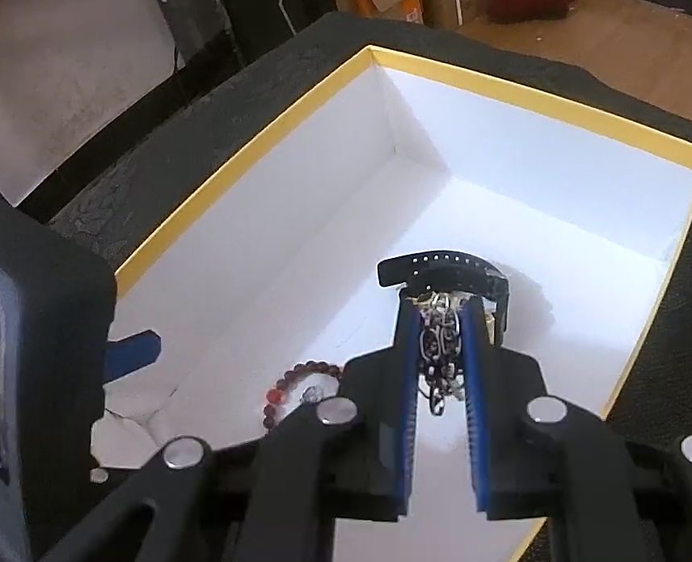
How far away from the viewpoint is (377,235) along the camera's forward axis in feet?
1.20

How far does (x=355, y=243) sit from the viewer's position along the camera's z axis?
1.202 ft

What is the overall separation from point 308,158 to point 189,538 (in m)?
0.30

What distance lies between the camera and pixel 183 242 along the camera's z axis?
0.949 ft

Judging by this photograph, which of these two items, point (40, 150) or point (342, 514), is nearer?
point (342, 514)

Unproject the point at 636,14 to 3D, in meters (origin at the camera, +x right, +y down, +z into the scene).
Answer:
(0.853, -0.784, 1.135)

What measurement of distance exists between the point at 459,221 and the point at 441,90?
9.6 centimetres

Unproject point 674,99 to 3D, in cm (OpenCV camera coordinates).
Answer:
(77.7, -41.6, 93.3)

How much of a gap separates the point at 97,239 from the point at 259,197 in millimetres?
241

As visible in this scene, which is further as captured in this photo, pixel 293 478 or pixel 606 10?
pixel 606 10

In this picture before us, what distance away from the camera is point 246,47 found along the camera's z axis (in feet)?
3.38

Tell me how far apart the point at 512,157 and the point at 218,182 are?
19.1 cm

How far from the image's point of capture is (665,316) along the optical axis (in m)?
0.27

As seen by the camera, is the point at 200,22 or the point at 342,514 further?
the point at 200,22

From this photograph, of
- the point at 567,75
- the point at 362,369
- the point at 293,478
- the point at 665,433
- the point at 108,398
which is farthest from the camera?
the point at 567,75

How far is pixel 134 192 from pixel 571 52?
1144mm

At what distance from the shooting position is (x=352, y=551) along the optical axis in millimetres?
253

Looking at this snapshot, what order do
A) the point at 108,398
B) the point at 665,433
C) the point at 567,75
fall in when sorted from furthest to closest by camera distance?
1. the point at 567,75
2. the point at 108,398
3. the point at 665,433

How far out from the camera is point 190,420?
0.32 metres

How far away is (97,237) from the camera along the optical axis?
46.1 cm

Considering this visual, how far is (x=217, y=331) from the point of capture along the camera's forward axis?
1.135 ft

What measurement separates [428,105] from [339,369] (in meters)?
0.19

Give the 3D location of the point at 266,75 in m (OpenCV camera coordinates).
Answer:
(-0.099, -0.231, 0.535)
